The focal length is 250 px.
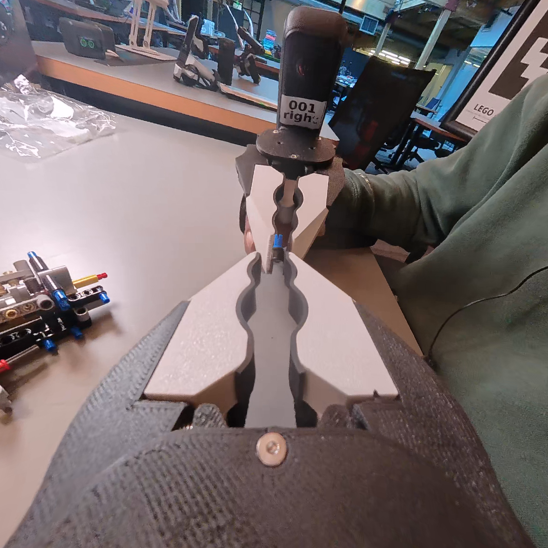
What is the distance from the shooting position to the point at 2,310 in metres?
0.151

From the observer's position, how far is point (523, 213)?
217 millimetres

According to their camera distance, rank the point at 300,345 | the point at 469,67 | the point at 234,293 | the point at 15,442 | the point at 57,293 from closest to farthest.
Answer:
the point at 300,345, the point at 234,293, the point at 15,442, the point at 57,293, the point at 469,67

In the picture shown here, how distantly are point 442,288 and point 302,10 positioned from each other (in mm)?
270

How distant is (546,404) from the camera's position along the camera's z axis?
16.0 centimetres

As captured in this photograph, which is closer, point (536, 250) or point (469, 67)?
point (536, 250)

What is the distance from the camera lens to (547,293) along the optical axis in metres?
0.182

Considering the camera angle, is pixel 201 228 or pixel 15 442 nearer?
pixel 15 442

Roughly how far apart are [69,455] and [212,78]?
858 millimetres

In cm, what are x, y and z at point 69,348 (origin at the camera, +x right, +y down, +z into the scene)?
(-14.7, 5.4, 17.7)

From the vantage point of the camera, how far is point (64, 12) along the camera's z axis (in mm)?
2186

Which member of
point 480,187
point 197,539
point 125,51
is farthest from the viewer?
point 125,51

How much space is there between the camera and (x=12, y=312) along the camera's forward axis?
0.155 m

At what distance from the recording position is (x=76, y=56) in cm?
59.5

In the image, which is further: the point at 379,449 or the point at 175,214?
the point at 175,214

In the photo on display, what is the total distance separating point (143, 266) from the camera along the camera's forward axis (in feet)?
0.829

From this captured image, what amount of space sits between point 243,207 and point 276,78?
260.1 cm

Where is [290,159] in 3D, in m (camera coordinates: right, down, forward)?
(0.014, -0.098, 0.218)

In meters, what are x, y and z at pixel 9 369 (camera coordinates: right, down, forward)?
(-0.170, 0.062, 0.159)

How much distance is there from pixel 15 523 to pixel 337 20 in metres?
0.334

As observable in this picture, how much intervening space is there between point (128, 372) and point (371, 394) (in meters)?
0.065

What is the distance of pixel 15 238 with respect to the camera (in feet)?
0.782

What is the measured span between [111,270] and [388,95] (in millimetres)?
1138
